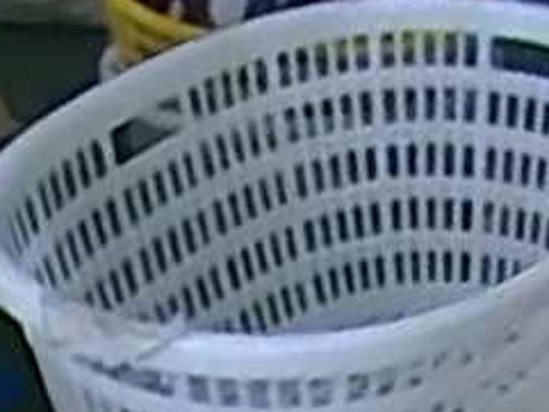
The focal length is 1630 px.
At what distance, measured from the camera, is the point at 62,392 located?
1.171 meters

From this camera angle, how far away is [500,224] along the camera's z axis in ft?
4.997

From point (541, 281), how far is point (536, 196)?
0.434 metres

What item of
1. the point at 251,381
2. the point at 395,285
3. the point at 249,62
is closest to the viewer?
the point at 251,381

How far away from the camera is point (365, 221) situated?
154.7 centimetres

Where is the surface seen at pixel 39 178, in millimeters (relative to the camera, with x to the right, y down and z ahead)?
(-177, -20, 1277)

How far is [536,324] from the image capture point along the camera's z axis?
109.4 centimetres

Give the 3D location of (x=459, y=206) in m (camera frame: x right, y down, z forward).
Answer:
(0.173, 0.000, 1.524)

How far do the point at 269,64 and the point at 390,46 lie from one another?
0.112 m

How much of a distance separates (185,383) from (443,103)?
0.523 m

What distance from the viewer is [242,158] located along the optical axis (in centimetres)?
145.8

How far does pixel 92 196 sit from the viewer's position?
1330 mm

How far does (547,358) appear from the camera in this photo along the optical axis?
114.1 centimetres

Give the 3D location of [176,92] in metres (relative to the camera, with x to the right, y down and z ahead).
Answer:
(-0.080, -0.094, 1.374)

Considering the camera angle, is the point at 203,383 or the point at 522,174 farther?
the point at 522,174

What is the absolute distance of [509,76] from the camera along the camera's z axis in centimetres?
144.9

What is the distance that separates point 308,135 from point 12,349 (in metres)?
0.334

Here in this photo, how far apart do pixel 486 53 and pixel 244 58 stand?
214mm

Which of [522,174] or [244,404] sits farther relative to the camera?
[522,174]

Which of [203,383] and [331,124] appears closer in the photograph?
[203,383]

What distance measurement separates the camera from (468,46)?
144.9cm

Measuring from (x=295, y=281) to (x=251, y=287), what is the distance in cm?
5.3

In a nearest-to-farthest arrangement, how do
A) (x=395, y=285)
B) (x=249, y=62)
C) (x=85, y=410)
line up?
1. (x=85, y=410)
2. (x=249, y=62)
3. (x=395, y=285)
